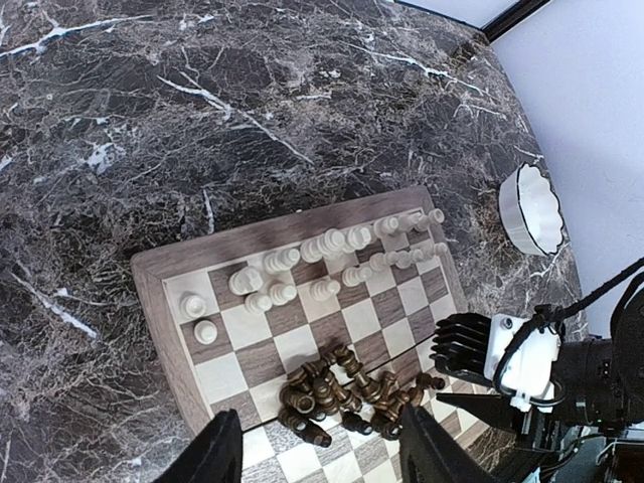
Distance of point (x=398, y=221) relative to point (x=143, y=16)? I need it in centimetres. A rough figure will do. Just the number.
33
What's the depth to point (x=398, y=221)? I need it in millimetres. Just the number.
291
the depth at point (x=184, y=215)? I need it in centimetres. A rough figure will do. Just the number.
26
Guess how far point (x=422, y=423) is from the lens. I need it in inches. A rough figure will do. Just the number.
3
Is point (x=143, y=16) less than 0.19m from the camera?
No
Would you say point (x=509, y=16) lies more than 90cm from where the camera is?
No
